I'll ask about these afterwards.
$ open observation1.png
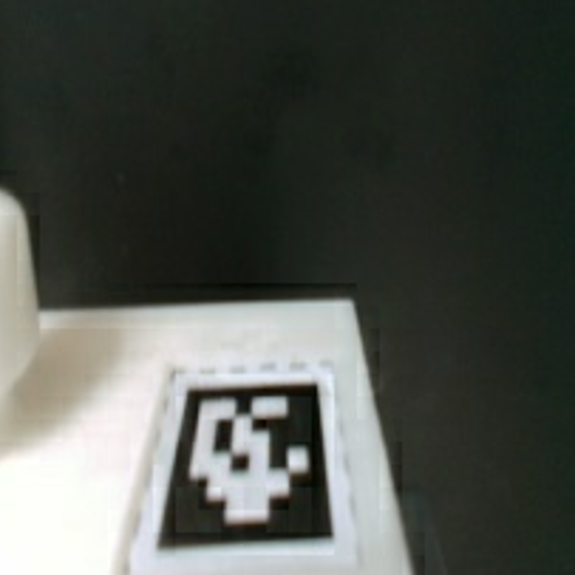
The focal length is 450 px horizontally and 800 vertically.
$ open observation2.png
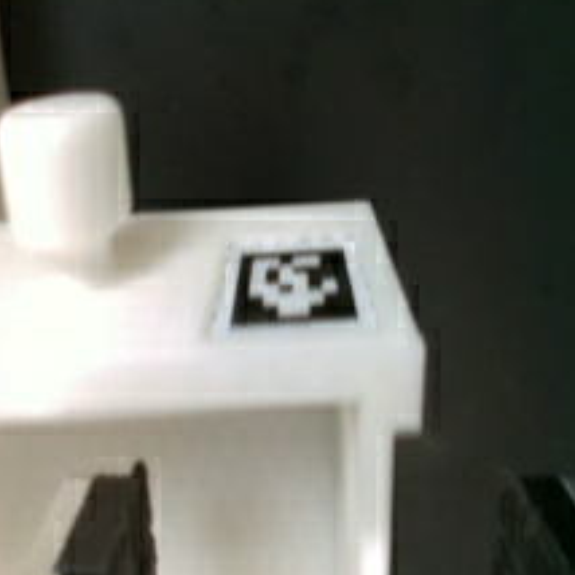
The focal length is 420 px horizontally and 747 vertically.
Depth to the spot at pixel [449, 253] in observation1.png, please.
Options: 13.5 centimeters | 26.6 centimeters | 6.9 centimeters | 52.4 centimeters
13.5 centimeters
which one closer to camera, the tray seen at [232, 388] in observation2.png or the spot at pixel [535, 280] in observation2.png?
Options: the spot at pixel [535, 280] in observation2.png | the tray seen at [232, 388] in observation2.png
the tray seen at [232, 388] in observation2.png
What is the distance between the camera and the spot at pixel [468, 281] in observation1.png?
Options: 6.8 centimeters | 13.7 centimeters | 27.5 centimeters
13.7 centimeters
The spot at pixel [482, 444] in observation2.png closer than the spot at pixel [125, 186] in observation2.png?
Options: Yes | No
No
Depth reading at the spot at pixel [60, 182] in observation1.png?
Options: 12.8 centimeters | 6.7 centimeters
12.8 centimeters
